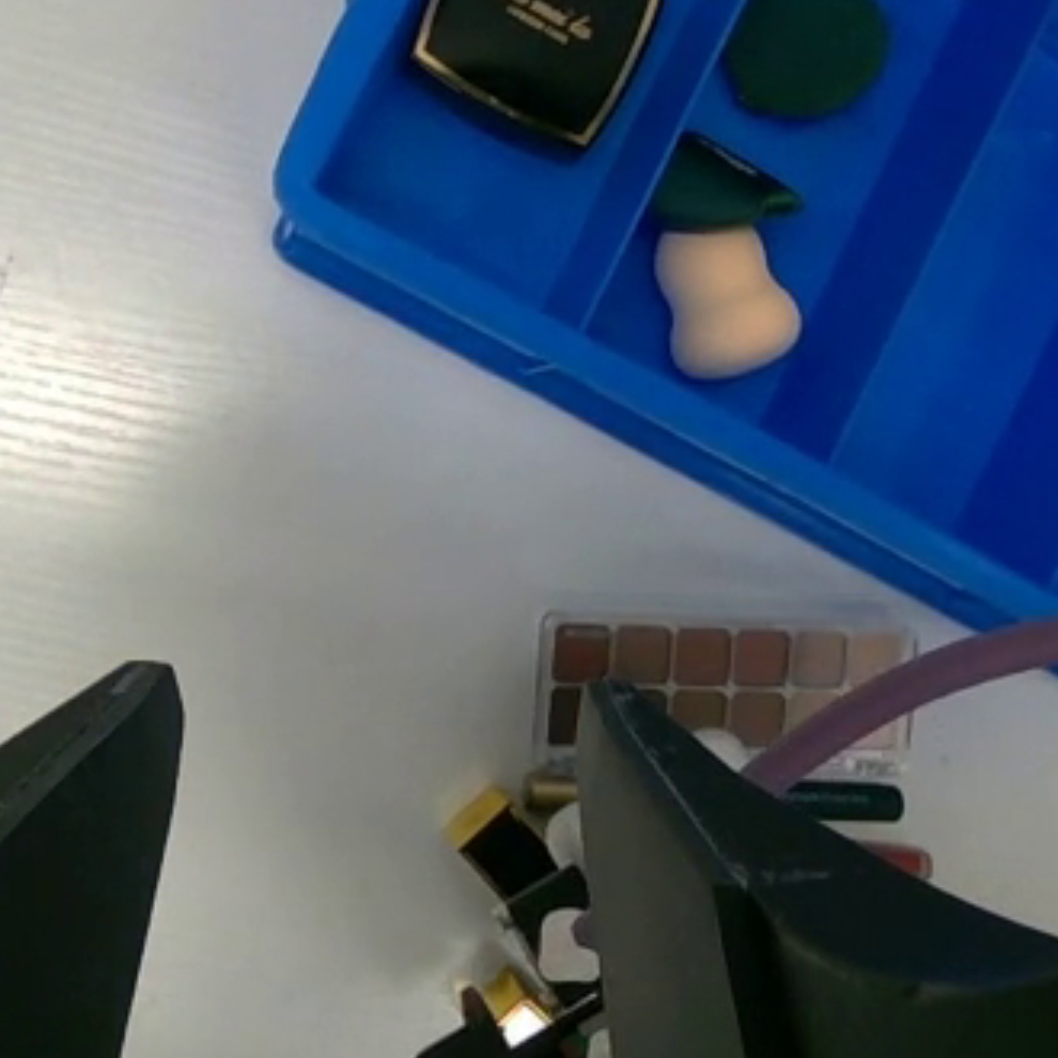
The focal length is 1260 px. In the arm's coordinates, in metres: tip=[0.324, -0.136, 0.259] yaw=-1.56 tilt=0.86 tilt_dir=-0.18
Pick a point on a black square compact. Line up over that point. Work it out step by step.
Black square compact: pixel (540, 11)
Where the gripper would land: (235, 577)
Gap right in the image ≈ 0.086 m
Gap up in the image ≈ 0.168 m
Image right, in the arm's axes = (cos(yaw), sin(yaw)) = (cos(-1.56), sin(-1.56)) = (0.011, -1.000)
Image up, in the arm's axes = (-sin(yaw), cos(yaw)) = (1.000, 0.011)
Move = gap right · image right + gap up · image up = 0.086 · (0.011, -1.000) + 0.168 · (1.000, 0.011) = (0.169, -0.084) m
Target = tip + move = (0.324, -0.136) + (0.169, -0.084) = (0.493, -0.220) m
Length of the move = √(0.169² + (-0.084)²) = 0.189 m
Already lined up (within 0.02 m)? 0.189 ≥ 0.02, so no
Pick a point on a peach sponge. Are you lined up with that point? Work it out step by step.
Peach sponge: pixel (726, 306)
Where the gripper would land: (235, 577)
Gap right in the image ≈ 0.141 m
Gap up in the image ≈ 0.082 m
Image right, in the arm's axes = (cos(yaw), sin(yaw)) = (cos(-1.56), sin(-1.56)) = (0.011, -1.000)
Image up, in the arm's axes = (-sin(yaw), cos(yaw)) = (1.000, 0.011)
Move = gap right · image right + gap up · image up = 0.141 · (0.011, -1.000) + 0.082 · (1.000, 0.011) = (0.084, -0.140) m
Target = tip + move = (0.324, -0.136) + (0.084, -0.140) = (0.408, -0.276) m
Length of the move = √(0.084² + (-0.140)²) = 0.163 m
Lined up (within 0.02 m)? 0.163 ≥ 0.02, so no
